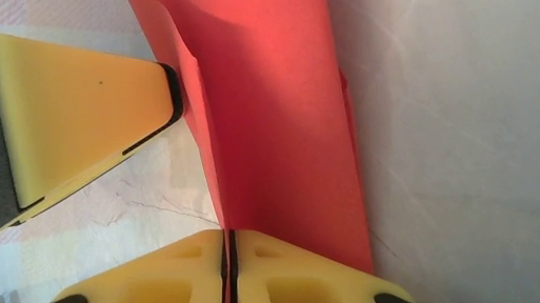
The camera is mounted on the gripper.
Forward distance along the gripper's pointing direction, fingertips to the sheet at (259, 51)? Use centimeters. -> 1.2
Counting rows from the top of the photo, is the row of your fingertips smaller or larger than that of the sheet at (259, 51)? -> larger
